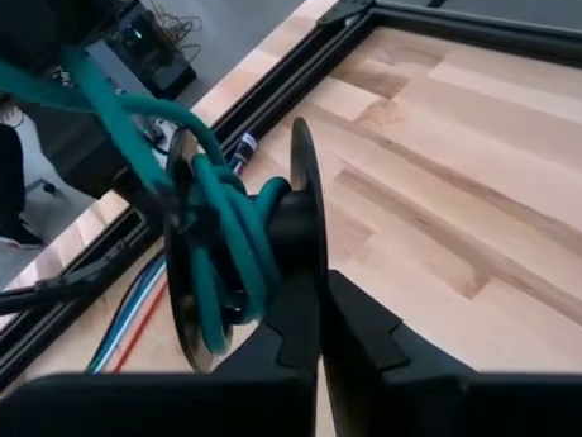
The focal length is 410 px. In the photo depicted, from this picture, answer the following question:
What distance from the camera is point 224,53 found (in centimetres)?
248.0

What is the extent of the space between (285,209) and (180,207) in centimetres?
2.8

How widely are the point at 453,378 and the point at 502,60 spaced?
1.481 feet

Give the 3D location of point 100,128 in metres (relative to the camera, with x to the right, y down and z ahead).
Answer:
(-0.190, -0.090, 0.399)

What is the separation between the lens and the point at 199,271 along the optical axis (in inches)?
4.19

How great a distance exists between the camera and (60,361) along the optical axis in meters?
0.467

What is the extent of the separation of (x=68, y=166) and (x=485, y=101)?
413mm

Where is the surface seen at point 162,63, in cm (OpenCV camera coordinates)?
(-74.7, -89.6, 233.0)

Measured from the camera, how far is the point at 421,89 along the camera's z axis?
17.34 inches

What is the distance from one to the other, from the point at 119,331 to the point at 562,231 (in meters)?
0.430

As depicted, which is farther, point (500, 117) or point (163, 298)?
point (163, 298)

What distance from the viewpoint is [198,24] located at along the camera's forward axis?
2918mm

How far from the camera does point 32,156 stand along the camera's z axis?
100.11 inches

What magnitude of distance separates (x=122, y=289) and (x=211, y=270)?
426 millimetres

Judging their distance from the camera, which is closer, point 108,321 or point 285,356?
point 285,356

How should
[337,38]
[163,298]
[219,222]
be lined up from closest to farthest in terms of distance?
[219,222], [163,298], [337,38]

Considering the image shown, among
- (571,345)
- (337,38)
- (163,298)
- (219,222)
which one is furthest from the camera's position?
(337,38)

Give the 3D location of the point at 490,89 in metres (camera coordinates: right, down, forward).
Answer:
(0.193, -0.125, 0.397)

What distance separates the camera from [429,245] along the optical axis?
0.340 metres

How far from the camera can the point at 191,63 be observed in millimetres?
2599

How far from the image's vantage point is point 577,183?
311mm

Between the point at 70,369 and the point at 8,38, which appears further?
the point at 70,369
